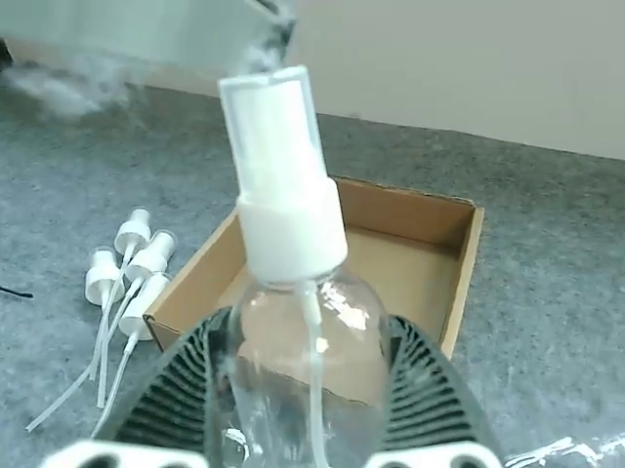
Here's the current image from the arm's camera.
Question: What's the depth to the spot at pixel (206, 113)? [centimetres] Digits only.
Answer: 49

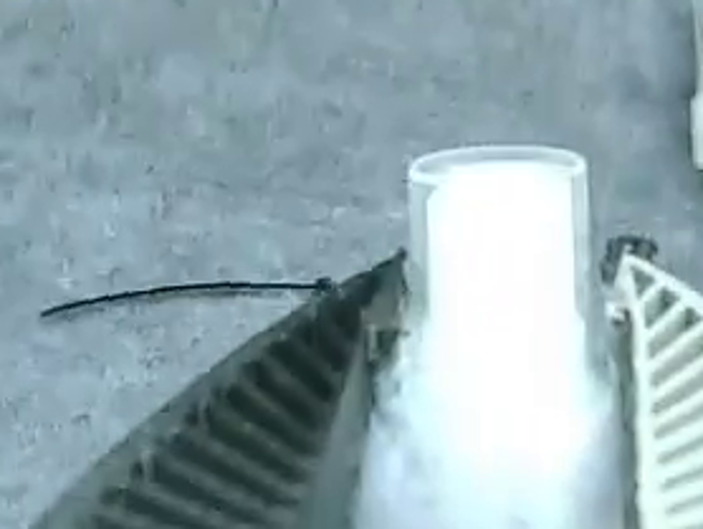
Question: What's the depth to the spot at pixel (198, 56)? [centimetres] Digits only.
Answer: 29

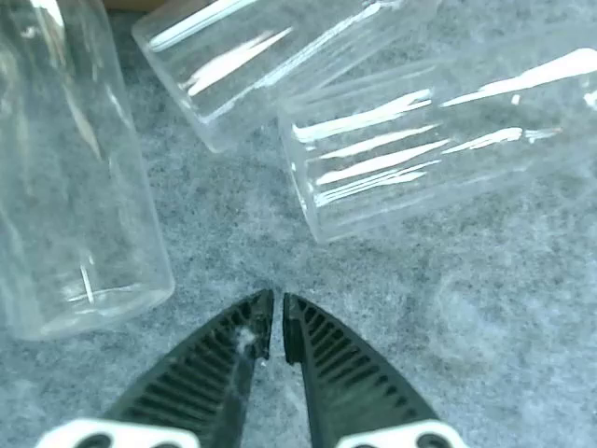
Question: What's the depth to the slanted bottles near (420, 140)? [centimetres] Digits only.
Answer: 14

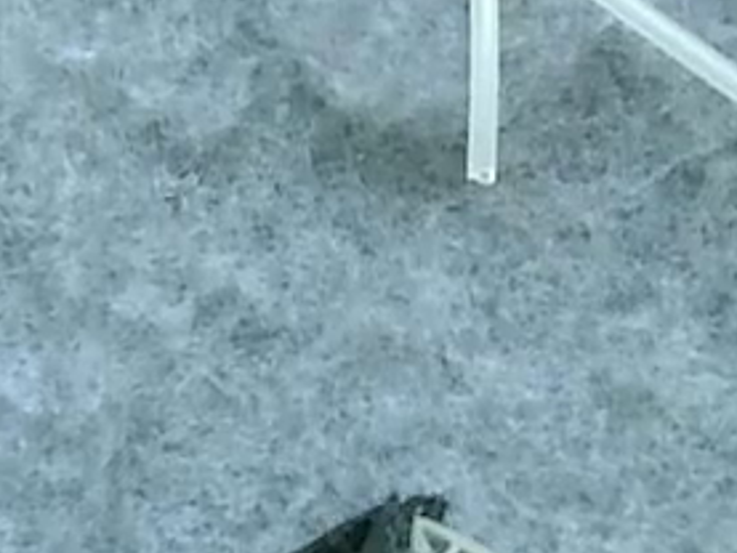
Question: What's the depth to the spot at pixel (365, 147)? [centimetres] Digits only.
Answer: 14

